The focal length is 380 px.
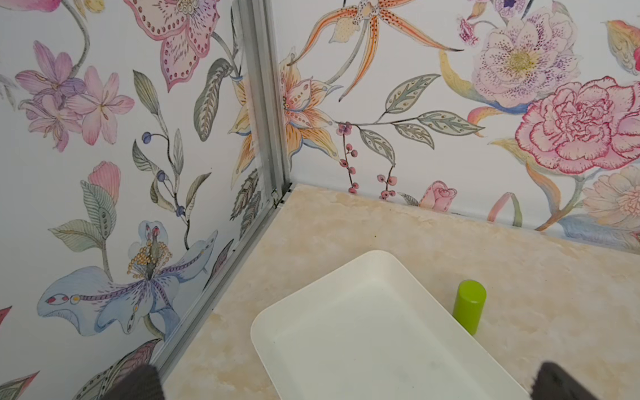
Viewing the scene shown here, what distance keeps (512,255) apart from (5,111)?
0.555 metres

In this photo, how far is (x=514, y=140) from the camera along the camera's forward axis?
50.4 centimetres

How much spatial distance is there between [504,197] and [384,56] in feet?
0.883

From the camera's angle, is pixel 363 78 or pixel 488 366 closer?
pixel 488 366

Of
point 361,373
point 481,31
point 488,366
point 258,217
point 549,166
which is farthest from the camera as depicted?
point 258,217

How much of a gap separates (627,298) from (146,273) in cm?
57.6

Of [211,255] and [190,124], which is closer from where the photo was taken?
[190,124]

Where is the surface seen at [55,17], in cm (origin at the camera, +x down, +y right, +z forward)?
(-13.2, -20.1, 29.8)

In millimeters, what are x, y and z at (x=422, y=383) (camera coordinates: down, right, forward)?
(174, 106, 395)

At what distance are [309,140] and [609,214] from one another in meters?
0.460

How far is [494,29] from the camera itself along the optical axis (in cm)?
43.5

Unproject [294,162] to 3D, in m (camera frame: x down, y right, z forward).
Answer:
(-0.064, -0.042, 0.672)

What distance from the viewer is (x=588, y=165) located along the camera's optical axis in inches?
19.10

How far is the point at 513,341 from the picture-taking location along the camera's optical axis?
42.1 cm

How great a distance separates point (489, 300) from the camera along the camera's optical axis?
0.462 m

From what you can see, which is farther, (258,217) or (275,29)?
(258,217)

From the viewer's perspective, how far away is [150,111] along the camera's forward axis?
0.405 meters

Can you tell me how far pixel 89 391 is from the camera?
0.412m

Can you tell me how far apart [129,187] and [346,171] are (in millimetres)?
338

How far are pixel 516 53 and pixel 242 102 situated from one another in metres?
0.375

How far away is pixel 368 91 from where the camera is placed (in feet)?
1.781

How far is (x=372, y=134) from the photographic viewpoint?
58.1cm

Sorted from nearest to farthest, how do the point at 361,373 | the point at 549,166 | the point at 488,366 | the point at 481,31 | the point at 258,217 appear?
the point at 488,366, the point at 361,373, the point at 481,31, the point at 549,166, the point at 258,217
